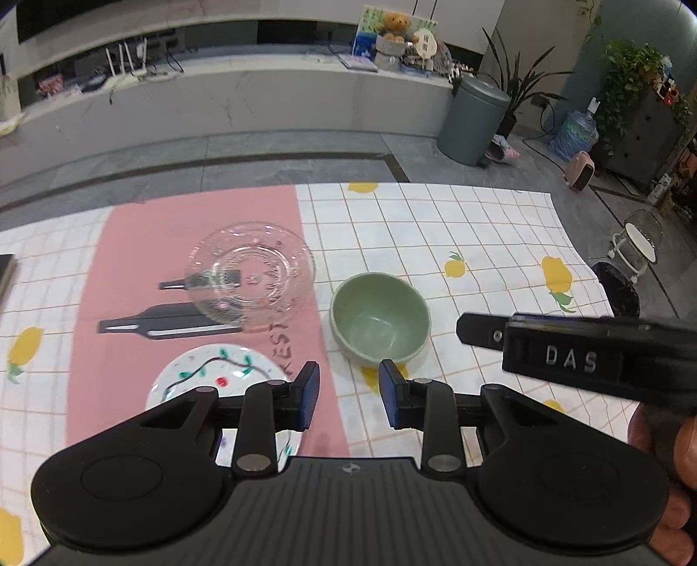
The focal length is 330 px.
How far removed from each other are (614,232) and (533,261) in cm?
173.0

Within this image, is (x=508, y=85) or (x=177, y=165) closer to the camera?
(x=177, y=165)

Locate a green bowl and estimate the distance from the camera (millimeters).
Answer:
[380,318], 352 millimeters

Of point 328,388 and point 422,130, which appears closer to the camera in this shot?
point 328,388

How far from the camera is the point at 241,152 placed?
119.2 cm

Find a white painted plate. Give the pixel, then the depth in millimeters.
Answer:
(205, 375), 286 millimeters

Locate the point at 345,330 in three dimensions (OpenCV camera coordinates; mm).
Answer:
(-5, 41, 331)

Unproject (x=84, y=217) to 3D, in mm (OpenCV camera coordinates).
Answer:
(-418, -115, 374)

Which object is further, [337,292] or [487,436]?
[337,292]

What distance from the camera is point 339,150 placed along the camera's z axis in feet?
4.283

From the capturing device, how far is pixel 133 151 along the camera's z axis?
111.1 cm

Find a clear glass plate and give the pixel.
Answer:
[252, 272]

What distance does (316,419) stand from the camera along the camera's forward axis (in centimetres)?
29.1

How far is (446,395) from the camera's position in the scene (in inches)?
3.65

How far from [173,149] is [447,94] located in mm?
1291

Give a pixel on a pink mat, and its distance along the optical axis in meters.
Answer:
[131, 270], 0.341 meters

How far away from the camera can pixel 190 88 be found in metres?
1.018

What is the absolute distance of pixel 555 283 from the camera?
46.5 cm

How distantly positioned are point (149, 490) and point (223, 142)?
1.442 m

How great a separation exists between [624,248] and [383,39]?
5.297 feet

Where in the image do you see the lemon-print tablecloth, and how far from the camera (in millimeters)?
(479, 244), 479 millimeters

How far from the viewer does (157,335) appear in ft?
0.996
